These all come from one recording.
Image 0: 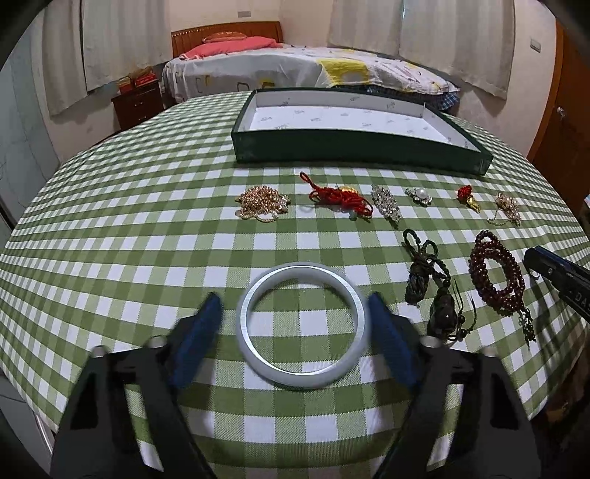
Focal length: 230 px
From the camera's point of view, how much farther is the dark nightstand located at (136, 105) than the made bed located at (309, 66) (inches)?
33.9in
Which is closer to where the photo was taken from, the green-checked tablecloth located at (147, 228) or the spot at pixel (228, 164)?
the green-checked tablecloth located at (147, 228)
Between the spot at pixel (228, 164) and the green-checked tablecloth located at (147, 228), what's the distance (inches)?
4.1in
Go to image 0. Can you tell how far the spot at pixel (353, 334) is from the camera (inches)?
4.4in
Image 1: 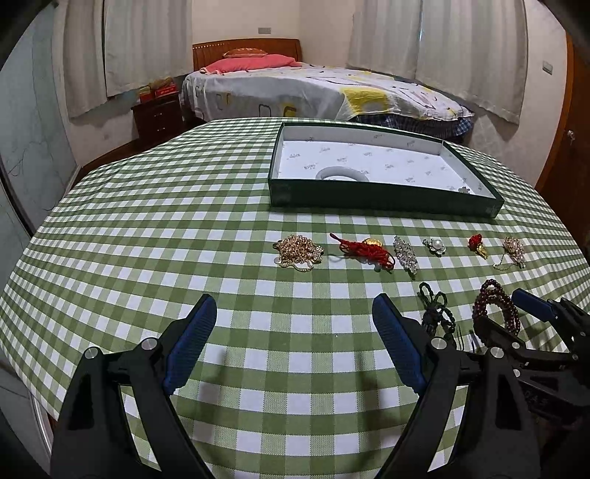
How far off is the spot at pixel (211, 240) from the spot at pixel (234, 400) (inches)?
5.8in
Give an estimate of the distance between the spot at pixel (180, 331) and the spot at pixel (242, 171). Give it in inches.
10.5in
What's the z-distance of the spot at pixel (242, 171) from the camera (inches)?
12.2in
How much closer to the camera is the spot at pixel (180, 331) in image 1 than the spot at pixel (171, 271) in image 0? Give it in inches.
2.2in
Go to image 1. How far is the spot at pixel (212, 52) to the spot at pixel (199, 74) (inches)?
16.9in
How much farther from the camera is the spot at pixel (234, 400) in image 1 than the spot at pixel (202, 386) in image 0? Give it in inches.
0.8in
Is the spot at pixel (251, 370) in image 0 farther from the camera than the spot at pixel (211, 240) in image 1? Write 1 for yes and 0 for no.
0
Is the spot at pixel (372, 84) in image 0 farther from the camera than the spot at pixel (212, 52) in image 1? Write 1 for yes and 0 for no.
0
